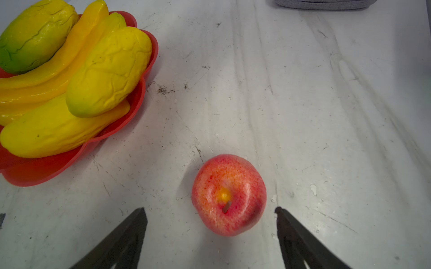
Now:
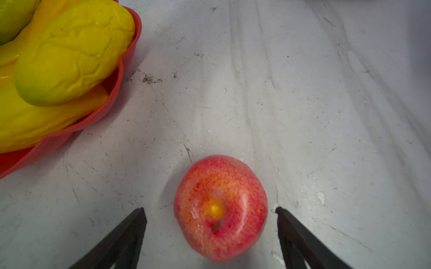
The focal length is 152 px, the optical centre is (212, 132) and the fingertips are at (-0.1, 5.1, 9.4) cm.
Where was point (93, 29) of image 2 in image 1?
[122, 54]
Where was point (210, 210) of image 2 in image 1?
[220, 196]
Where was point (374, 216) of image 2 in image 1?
[359, 204]
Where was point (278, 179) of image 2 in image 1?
[277, 174]
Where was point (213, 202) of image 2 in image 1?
[223, 190]
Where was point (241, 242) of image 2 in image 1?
[245, 219]
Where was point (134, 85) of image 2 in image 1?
[150, 95]
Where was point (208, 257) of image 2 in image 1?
[220, 232]
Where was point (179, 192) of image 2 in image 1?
[196, 183]
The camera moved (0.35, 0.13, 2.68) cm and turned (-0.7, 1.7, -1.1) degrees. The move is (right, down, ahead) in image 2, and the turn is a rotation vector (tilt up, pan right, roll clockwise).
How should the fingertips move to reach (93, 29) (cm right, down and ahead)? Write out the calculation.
In image 1: (122, 54)
Lens distortion: small
With the camera's turn undone = (122, 54) rotated by (0.7, -1.7, 1.1) degrees = (117, 48)
Parallax in x = 117 - 93 = 24 px
Pixels from centre = 117 - 212 = -95 px
Depth = (focal length * move right - pixels from centre * move ahead) / parallax = (152 * 0.35 - (-95) * 2.68) / 24 = (53.2 - (-254.6)) / 24 = 307.8 / 24 = 12.8 cm
Right of the camera ≈ -10.1 cm
Down from the camera ≈ -8.2 cm
Offset = (right, down, depth) - fingertips = (-10.1, -8.2, 12.8) - (-0.1, 5.1, 9.4) = (-10.0, -13.3, 3.4) cm
If I closed now, would that point be between the fingertips? no
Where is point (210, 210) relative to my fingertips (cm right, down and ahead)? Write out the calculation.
In image 1: (220, 196)
Lens distortion: small
With the camera's turn undone = (220, 196) rotated by (0.7, -1.7, 1.1) degrees = (214, 194)
Parallax in y = 194 - 210 = -16 px
Pixels from centre = 194 - 132 = 62 px
Depth = (focal length * move down - pixels from centre * move ahead) / parallax = (152 * 0.13 - 62 * 2.68) / (-16) = (19.76 - 166.16) / (-16) = -146.4 / (-16) = 9.2 cm
Right of the camera ≈ -0.1 cm
Down from the camera ≈ 4.4 cm
Offset = (right, down, depth) - fingertips = (-0.1, 4.4, 9.2) - (-0.1, 5.1, 9.4) = (0.0, -0.7, -0.2) cm
If I closed now, would that point be between the fingertips? yes
